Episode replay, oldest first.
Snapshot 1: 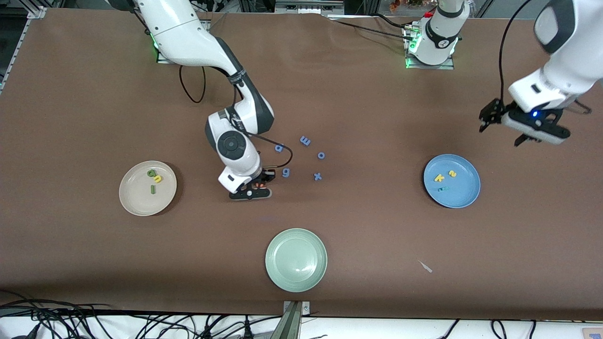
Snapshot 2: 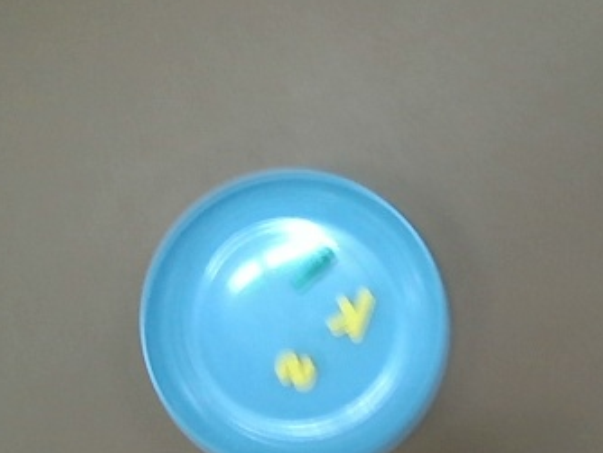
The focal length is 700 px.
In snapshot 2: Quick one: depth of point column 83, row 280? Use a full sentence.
The range from the camera to point column 83, row 280 is 0.482 metres.

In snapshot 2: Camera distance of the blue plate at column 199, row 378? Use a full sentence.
The blue plate at column 199, row 378 sits 0.460 metres from the camera.

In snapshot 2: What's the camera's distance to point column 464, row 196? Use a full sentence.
Seen from the camera, point column 464, row 196 lies at a depth of 0.471 metres.

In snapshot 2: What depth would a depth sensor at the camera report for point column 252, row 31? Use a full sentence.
Relative to the camera, point column 252, row 31 sits at a depth of 0.488 metres.

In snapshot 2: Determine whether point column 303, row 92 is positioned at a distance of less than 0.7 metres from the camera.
yes

